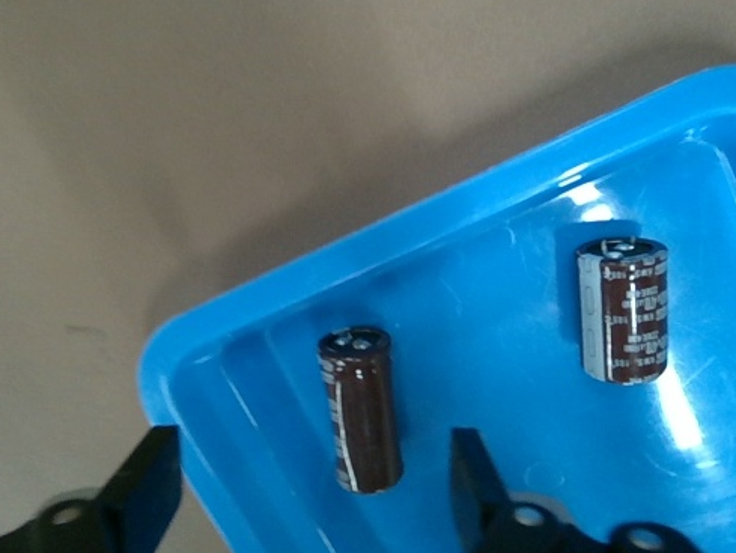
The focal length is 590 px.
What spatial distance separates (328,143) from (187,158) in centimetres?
5.9

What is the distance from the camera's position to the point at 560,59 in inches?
8.08

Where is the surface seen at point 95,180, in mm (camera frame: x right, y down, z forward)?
(-115, -41, 241)

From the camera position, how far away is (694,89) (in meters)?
0.174

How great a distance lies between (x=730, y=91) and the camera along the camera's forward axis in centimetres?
17.3

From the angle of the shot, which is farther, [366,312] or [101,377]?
[101,377]

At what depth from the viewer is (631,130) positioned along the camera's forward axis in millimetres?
180

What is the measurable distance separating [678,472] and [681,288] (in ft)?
0.266

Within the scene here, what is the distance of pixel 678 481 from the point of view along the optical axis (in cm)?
24.9

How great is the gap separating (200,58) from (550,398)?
0.195 meters

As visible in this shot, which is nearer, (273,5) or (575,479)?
(273,5)

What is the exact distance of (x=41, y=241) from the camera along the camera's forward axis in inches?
9.97

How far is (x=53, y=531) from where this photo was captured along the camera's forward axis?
106mm

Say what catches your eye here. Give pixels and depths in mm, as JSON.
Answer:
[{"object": "electrolytic capacitor", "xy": [363, 407], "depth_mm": 224}]

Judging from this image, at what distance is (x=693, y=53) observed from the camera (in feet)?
0.655

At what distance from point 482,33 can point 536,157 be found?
2.13 inches

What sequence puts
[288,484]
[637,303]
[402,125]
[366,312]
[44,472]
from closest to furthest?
1. [637,303]
2. [402,125]
3. [366,312]
4. [288,484]
5. [44,472]

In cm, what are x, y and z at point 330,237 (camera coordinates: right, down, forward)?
(-1.5, -1.6, 23.7)
